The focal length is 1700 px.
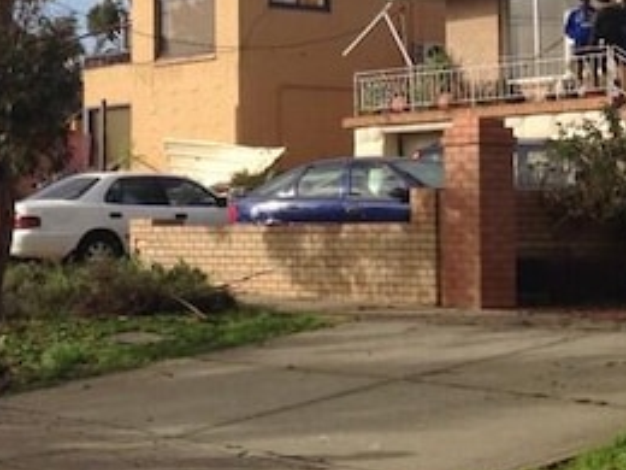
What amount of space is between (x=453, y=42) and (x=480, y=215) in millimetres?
13357

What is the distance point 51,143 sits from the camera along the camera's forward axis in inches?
587

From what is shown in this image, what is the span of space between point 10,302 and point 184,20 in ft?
61.3

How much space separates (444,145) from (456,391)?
5.15 meters

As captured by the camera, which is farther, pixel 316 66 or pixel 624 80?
pixel 316 66

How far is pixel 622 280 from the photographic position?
1763 cm

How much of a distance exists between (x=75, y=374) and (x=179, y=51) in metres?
21.4

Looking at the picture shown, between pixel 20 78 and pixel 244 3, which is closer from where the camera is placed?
pixel 20 78

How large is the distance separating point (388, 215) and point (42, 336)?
489cm

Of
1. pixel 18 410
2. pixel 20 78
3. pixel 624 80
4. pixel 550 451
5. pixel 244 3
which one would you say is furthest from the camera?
pixel 244 3

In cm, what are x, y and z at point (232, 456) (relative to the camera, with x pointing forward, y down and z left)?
(992, 127, 47)

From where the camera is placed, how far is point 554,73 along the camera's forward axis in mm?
26783

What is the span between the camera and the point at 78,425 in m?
11.1

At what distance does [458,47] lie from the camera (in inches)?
1134

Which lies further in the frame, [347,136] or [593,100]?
[347,136]

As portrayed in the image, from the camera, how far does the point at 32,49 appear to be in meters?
14.5

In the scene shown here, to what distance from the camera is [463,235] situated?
52.8 ft

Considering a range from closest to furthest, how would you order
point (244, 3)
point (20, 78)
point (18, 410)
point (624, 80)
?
point (18, 410) < point (20, 78) < point (624, 80) < point (244, 3)

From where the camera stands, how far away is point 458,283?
53.0 ft

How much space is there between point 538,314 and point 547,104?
10.4 meters

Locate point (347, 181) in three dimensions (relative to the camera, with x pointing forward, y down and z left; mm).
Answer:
(18717, -585, -376)

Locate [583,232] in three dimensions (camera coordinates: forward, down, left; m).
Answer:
(17.52, -0.04, -2.73)

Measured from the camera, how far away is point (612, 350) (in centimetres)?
1269
